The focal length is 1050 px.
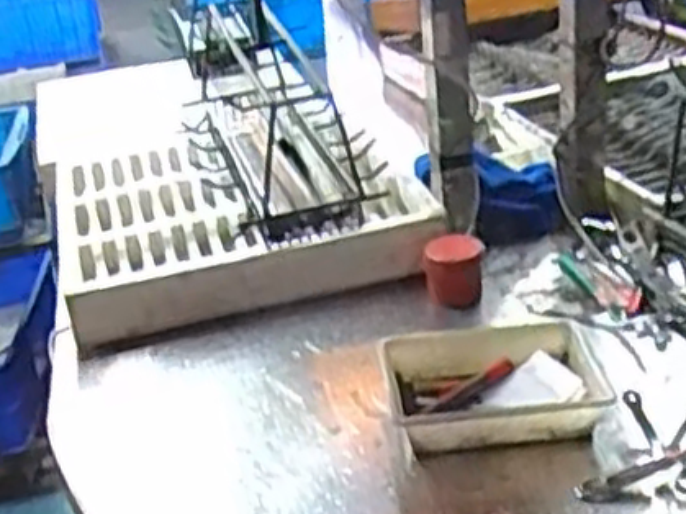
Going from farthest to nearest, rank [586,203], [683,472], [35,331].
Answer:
[35,331] → [586,203] → [683,472]

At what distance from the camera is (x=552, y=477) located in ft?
3.583

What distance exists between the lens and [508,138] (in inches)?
72.23

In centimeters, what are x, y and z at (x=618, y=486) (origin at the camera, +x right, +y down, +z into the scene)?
(27.5, 23.0, 106.7)

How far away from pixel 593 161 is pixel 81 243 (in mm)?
768

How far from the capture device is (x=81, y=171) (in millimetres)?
1825

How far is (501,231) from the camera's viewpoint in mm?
1597

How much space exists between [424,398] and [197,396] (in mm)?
274

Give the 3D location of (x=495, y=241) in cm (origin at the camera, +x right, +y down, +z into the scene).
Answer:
(23.3, -2.4, 160.8)

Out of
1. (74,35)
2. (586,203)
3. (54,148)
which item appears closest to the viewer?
(586,203)

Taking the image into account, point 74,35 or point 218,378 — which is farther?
point 74,35

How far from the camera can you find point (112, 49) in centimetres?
280.3

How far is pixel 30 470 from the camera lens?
80.65 inches

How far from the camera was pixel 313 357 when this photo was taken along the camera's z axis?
131.4 cm

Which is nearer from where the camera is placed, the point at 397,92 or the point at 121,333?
the point at 121,333

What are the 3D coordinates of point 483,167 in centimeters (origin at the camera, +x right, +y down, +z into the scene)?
(21.3, -13.6, 158.6)

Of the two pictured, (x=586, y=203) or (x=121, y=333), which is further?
(x=586, y=203)

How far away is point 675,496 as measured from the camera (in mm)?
1045

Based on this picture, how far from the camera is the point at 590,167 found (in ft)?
5.130

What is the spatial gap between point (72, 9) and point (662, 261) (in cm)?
167.5

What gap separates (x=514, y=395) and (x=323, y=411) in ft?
0.727

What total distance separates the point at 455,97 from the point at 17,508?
1147mm

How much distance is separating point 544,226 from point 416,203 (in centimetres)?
23.4
